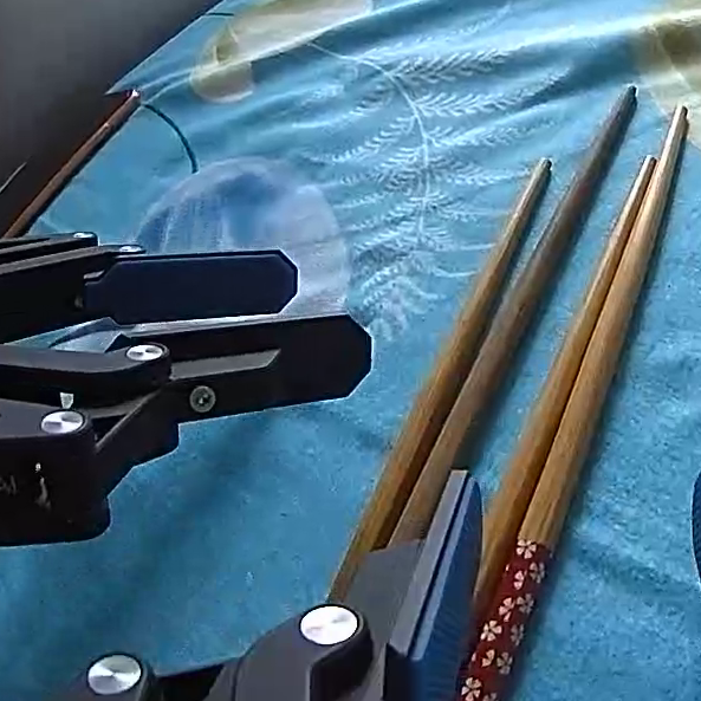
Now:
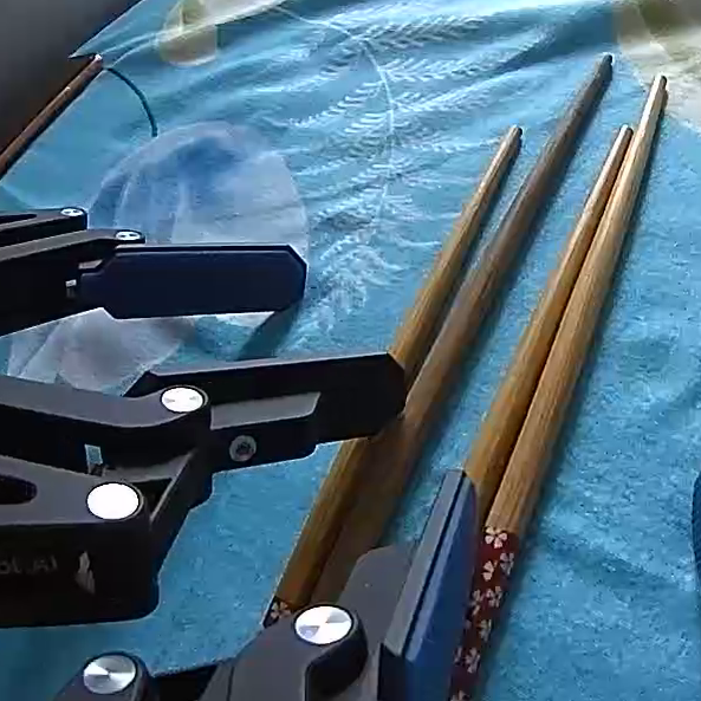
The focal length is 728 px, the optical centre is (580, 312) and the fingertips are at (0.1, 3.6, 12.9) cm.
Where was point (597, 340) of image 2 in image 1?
[624, 362]
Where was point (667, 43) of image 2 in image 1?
[687, 72]
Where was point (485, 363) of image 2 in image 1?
[520, 386]
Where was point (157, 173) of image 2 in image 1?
[199, 207]
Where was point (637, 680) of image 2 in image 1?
[663, 681]
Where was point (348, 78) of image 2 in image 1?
[381, 113]
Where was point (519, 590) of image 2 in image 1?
[551, 598]
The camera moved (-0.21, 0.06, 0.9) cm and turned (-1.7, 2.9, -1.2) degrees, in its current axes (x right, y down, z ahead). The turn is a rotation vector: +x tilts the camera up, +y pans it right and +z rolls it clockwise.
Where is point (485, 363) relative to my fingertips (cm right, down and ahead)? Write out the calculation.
Same point in image 1: (520, 386)
Lens distortion: small
Corrected for the turn = (520, 386) rotated by (1.7, -2.9, 1.2) degrees = (482, 363)
Parallax in x = 482 - 485 = -3 px, too small to triangulate
Depth ≈ 15.9 cm
Right of the camera = (x - centre x) × depth / focal length = (485 - 580) × 15.9 / 728 = -2.1 cm
Down from the camera = (y - centre y) × depth / focal length = (363 - 312) × 15.9 / 728 = 1.1 cm
Offset = (right, down, depth) - fingertips = (-2.1, 1.1, 15.9) - (0.1, 3.6, 12.9) = (-2.2, -2.5, 3.0) cm
Between the fingers? no
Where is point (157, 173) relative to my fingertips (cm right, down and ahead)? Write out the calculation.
Same point in image 1: (199, 207)
Lens distortion: too large to triangulate
Depth ≈ 24.8 cm
Right of the camera ≈ -16.7 cm
Down from the camera ≈ -5.5 cm
Offset = (right, down, depth) - fingertips = (-16.7, -5.5, 24.8) - (0.1, 3.6, 12.9) = (-16.8, -9.1, 11.9) cm
Between the fingers? no
